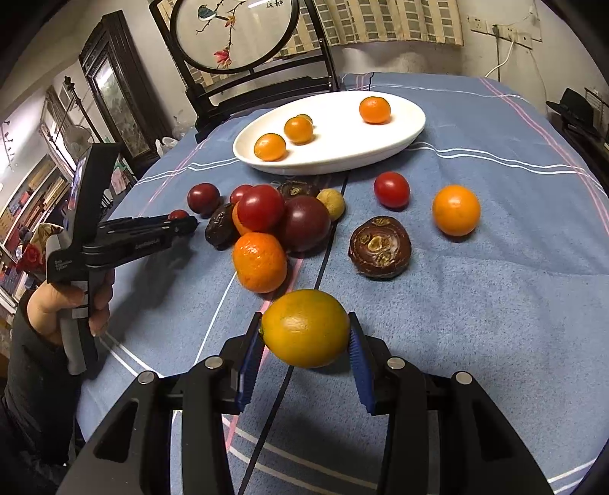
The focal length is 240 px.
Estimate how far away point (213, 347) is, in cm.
15.2
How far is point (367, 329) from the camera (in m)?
0.133
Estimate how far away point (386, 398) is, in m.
0.062
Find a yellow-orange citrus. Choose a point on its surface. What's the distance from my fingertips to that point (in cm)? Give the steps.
Where the fingertips would meet: pixel (307, 323), depth ≈ 12.9 cm
Yellow-orange citrus: pixel (304, 327), depth ≈ 9.4 cm
Ahead = object depth - fingertip depth = 9.4 - 12.9 = -3.5 cm
Right of the fingertips ≈ -0.2 cm
Down from the fingertips ≈ -0.8 cm
Straight-line distance = sqrt(ahead^2 + right^2 + down^2) = sqrt((-3.5)^2 + (-0.2)^2 + (-0.8)^2) = 3.6 cm
